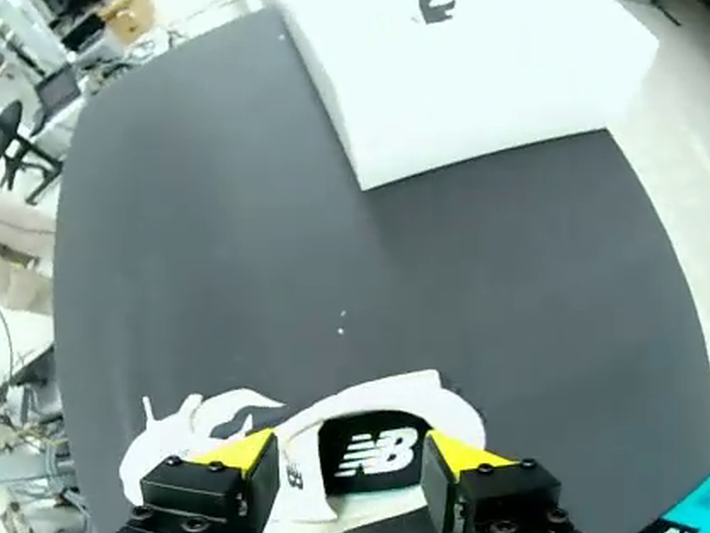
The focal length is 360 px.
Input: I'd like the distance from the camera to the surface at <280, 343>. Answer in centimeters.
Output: Approximately 28.9 cm.
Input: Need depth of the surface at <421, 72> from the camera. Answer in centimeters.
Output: It's 20.0 cm away.
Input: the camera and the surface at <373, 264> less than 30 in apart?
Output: yes
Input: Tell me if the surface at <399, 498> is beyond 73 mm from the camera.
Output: yes
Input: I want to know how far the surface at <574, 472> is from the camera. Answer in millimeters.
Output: 226 mm.
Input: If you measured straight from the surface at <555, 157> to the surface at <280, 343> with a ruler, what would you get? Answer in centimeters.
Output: roughly 32.2 cm
